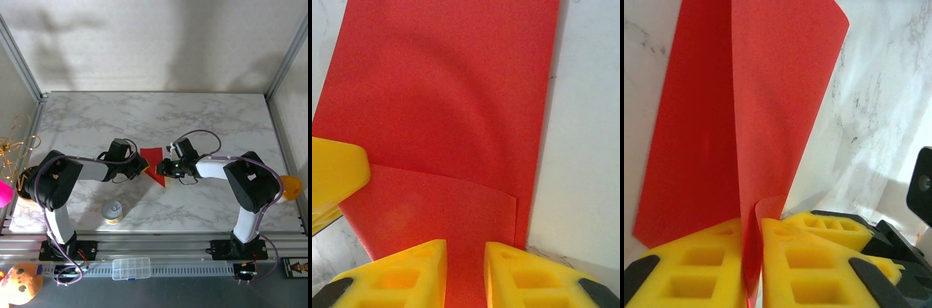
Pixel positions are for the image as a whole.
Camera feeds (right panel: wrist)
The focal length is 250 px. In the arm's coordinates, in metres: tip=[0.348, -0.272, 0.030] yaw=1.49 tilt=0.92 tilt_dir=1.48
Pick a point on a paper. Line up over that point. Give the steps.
Paper: at (740, 116)
Where the gripper would land: (734, 218)
Error right in the image ≈ 0.008 m
Error up in the image ≈ 0.042 m
Image right, in the arm's axes = (cos(yaw), sin(yaw)) = (cos(1.49), sin(1.49)) = (0.081, 0.997)
Image up, in the arm's axes = (-sin(yaw), cos(yaw)) = (-0.997, 0.081)
Move = error right × image right + error up × image up = 0.008 × (0.081, 0.997) + 0.042 × (-0.997, 0.081) = (-0.041, 0.011) m
Goal = tip + move = (0.348, -0.272) + (-0.041, 0.011) = (0.307, -0.261) m
Length of the move = √((-0.041)² + 0.011²) = 0.042 m
Lined up before moving (within 0.02 m)? 0.042 ≥ 0.02, so no
